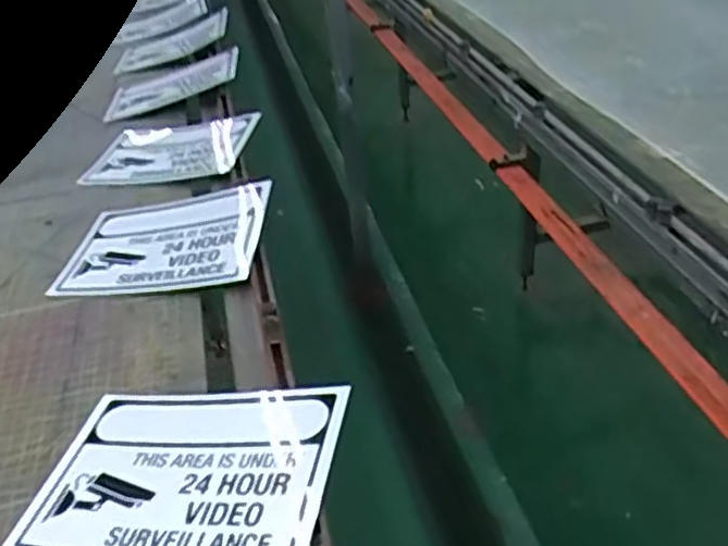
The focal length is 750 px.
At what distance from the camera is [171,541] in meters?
0.793

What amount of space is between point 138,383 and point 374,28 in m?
2.024

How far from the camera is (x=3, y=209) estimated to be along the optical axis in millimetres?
1461

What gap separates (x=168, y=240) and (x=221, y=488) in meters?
0.557

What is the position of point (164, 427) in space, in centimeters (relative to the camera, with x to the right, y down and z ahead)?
(-24.9, 19.4, 93.3)

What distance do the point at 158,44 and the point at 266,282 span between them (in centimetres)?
121.6

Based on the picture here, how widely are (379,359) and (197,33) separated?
40.88 inches

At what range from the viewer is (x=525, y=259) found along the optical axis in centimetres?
219.9

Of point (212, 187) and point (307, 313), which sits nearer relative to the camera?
point (212, 187)

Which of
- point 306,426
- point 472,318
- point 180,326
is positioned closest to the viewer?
point 306,426

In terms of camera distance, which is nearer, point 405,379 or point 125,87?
point 125,87

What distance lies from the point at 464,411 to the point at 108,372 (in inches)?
52.16

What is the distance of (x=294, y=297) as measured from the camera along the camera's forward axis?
2.139 m

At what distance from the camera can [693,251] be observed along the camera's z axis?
1121mm

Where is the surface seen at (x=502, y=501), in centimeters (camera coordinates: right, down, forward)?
(31.8, 52.7, 171.3)

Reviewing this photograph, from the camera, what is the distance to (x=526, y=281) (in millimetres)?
2203

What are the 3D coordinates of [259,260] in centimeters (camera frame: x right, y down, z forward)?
(-16.6, -2.0, 118.7)

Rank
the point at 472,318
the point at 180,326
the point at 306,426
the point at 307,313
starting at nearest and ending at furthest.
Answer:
the point at 306,426 < the point at 180,326 < the point at 307,313 < the point at 472,318

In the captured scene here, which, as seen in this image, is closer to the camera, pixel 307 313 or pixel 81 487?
pixel 81 487

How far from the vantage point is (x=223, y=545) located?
0.780 metres

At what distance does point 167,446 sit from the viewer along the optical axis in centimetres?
90.6

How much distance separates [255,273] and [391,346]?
1.058 metres

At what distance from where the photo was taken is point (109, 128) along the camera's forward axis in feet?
5.583
